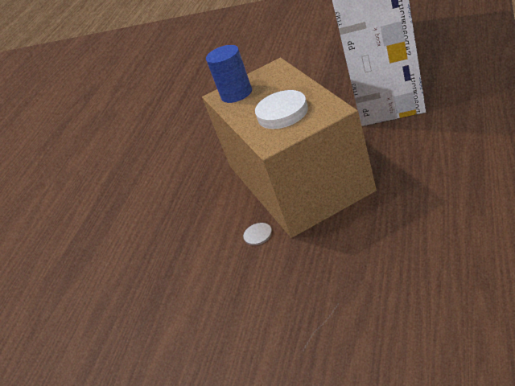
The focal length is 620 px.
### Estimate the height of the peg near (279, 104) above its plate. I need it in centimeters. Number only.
0.7

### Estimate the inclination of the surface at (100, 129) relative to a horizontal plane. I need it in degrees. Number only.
0

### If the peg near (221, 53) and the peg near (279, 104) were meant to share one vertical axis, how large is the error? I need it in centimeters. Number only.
5.1

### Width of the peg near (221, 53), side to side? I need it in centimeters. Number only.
2.2

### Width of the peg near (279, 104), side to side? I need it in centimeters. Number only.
3.2

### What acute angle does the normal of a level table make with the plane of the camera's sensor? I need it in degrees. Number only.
37

